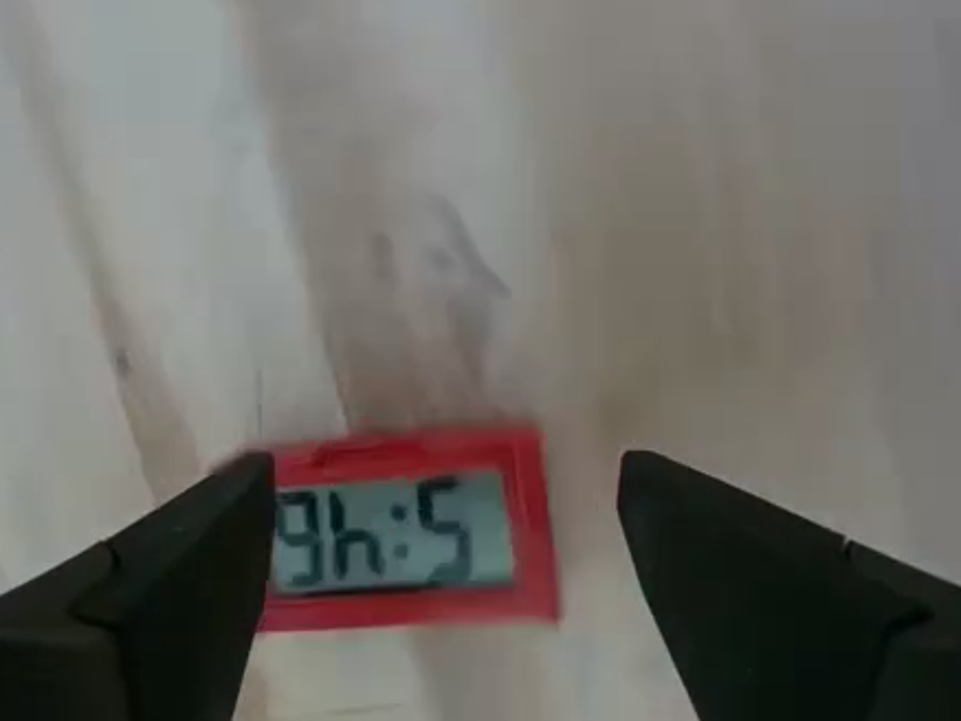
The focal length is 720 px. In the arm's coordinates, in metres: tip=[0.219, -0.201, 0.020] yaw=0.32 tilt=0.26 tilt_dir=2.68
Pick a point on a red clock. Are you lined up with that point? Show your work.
Red clock: pixel (405, 530)
Going straight down, the gripper lands at: (456, 429)
Offset right in the picture ≈ -0.009 m
Offset up in the picture ≈ -0.020 m
Picture right, in the arm's axes = (cos(yaw), sin(yaw)) = (cos(0.32), sin(0.32)) = (0.949, 0.315)
Picture up, in the arm's axes = (-sin(yaw), cos(yaw)) = (-0.315, 0.949)
Move = offset right × picture right + offset up × picture up = -0.009 × (0.949, 0.315) + (-0.020) × (-0.315, 0.949) = (-0.002, -0.022) m
Target = tip + move = (0.219, -0.201) + (-0.002, -0.022) = (0.217, -0.223) m
Length of the move = √((-0.002)² + (-0.022)²) = 0.022 m
Lined up (within 0.02 m)? 0.022 ≥ 0.02, so no
